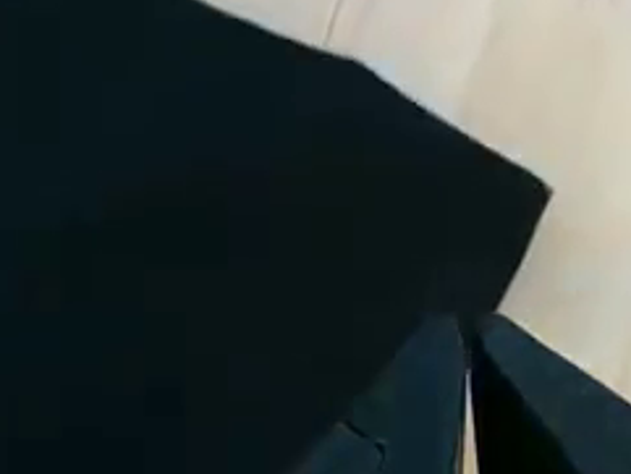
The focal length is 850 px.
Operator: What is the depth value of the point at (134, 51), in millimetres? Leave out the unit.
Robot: 160
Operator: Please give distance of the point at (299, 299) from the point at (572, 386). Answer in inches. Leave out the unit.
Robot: 3.1
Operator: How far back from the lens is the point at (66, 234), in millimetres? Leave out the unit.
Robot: 155
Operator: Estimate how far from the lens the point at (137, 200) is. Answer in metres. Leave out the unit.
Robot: 0.156
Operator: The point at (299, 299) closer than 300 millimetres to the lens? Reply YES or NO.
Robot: YES.
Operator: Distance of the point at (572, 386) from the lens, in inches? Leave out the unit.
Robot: 3.2
